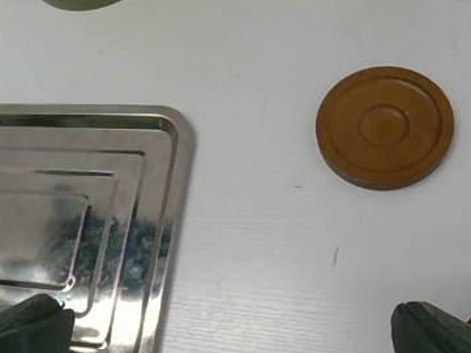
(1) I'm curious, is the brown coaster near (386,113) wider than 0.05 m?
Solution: Yep
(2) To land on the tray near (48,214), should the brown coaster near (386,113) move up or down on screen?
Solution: Down
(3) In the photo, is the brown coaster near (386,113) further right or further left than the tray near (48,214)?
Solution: Right
